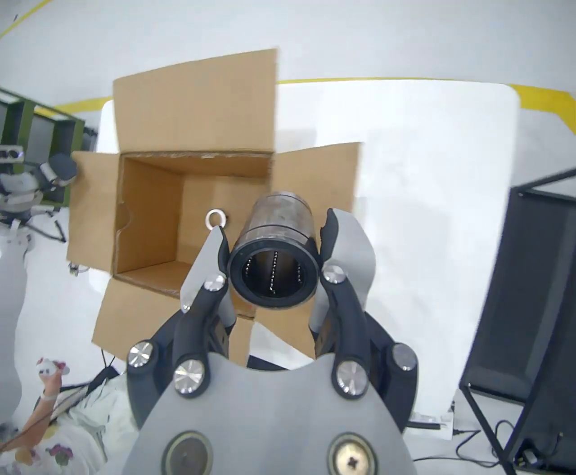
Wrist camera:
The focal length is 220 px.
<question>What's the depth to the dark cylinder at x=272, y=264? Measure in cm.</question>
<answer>I'd estimate 11.9 cm.</answer>
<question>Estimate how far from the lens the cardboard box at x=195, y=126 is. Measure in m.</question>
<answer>Its depth is about 0.304 m.</answer>
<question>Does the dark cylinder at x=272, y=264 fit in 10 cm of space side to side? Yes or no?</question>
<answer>yes</answer>
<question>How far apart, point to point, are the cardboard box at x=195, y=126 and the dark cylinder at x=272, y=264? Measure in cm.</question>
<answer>Straight line: 27.7 cm.</answer>
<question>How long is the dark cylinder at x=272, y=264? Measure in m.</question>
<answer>Roughly 0.071 m at its longest.</answer>
